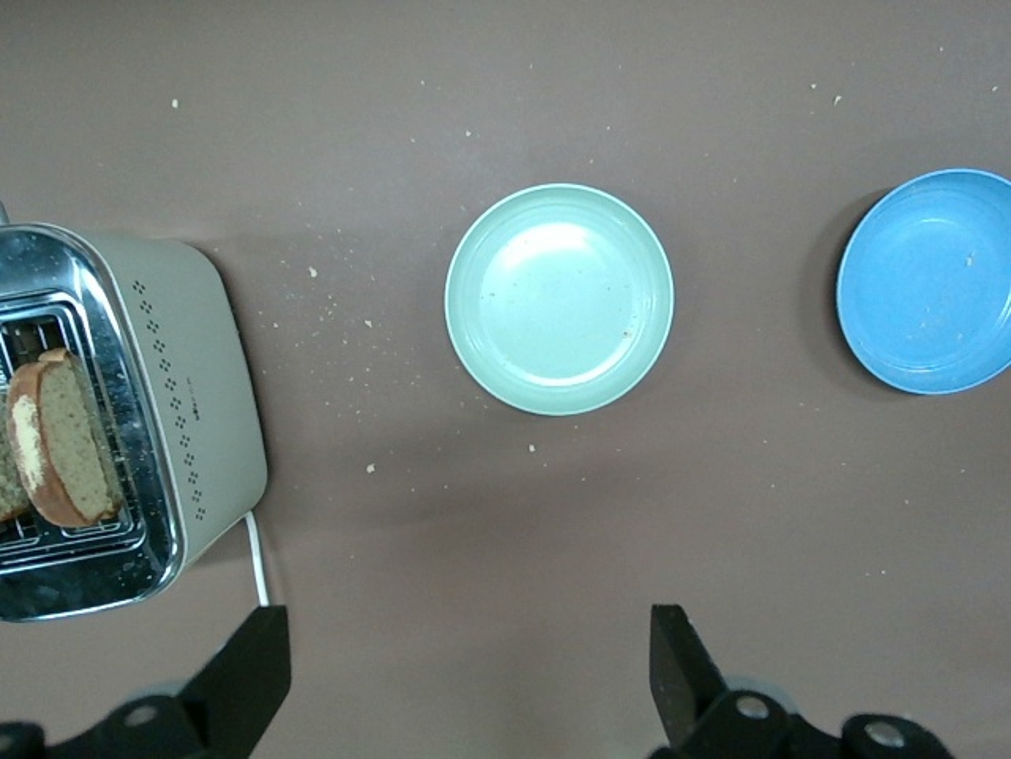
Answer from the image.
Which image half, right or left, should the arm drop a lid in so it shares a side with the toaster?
left
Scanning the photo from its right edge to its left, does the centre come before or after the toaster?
before
